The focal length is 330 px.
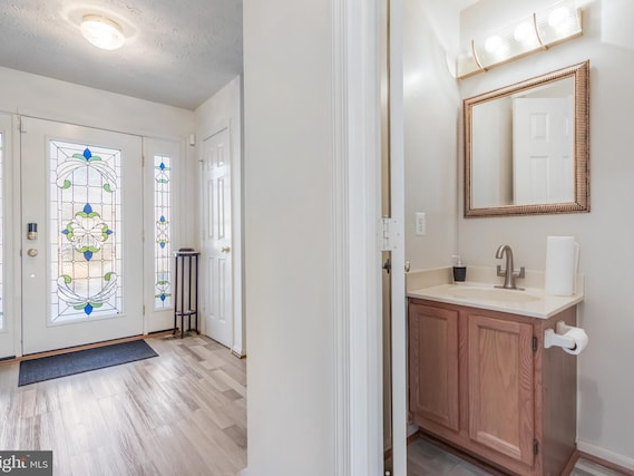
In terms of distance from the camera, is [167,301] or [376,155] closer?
[376,155]

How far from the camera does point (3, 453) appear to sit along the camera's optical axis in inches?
68.7

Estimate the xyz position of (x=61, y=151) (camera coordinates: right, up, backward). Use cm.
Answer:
(-238, 81, -323)

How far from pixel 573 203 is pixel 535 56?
846 millimetres

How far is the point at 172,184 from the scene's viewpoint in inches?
150

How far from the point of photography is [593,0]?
158cm

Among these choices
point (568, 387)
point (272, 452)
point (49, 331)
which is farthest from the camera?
point (49, 331)

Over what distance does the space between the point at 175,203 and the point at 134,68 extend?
4.55ft

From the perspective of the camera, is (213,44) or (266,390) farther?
(213,44)

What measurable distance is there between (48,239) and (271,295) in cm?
296

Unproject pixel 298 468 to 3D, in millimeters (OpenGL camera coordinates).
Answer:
(-61, -780, -1129)

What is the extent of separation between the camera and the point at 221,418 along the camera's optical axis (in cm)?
205

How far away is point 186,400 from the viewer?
228cm

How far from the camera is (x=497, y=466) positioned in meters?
1.54

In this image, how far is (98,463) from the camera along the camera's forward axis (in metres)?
1.67

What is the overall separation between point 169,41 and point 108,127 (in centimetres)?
137

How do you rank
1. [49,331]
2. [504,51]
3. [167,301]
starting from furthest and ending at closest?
[167,301]
[49,331]
[504,51]

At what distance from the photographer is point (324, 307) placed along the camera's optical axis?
3.29 ft

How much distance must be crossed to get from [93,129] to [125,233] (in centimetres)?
104

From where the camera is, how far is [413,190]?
72.5 inches

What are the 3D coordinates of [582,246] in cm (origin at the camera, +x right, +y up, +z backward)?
(134, -5, -162)

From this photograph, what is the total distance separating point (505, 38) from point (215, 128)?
8.73 feet

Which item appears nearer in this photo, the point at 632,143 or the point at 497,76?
the point at 632,143
